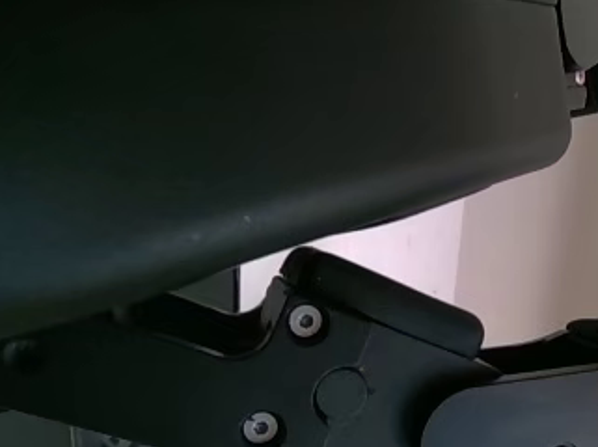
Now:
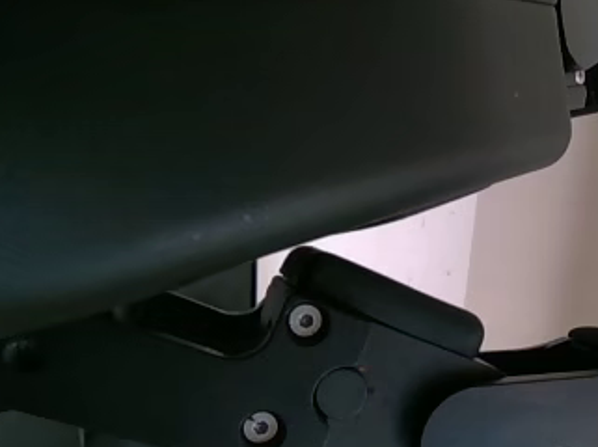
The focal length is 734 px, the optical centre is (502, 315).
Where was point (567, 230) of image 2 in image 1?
[553, 245]
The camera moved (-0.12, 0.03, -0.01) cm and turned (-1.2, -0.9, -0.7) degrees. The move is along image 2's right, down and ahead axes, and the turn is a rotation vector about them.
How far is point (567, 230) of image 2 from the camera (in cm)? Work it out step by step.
In image 1: (553, 245)
Lens distortion: small
Corrected for the turn = (553, 245) rotated by (1.2, 0.9, 0.7) degrees = (566, 230)
Shift in x = 566 - 567 = -1 px, too small to triangulate
Depth ≈ 62.4 cm
